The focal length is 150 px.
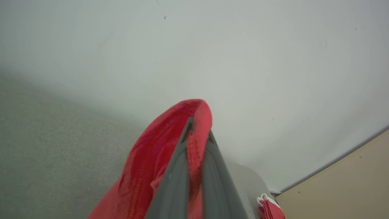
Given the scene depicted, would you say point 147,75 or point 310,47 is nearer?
point 147,75

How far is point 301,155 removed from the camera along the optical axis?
0.934m

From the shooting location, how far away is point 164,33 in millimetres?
368

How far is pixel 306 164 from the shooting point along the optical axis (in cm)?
104.3

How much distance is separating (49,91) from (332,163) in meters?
1.742

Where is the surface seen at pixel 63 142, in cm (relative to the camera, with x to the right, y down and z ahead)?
(-22.9, 4.7, 24.7)

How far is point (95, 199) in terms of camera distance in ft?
0.706

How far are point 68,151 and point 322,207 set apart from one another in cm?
147.3

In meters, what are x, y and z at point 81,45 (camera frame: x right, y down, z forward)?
(-0.274, -0.168, 0.341)

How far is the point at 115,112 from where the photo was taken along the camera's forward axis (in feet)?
1.531

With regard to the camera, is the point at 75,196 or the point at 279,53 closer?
the point at 75,196

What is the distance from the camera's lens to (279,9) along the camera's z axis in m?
0.387

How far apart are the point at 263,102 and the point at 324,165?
3.424 feet

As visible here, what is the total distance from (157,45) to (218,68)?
190 mm

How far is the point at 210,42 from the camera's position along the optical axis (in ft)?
1.337

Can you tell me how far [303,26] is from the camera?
426mm

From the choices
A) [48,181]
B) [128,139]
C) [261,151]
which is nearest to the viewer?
[48,181]
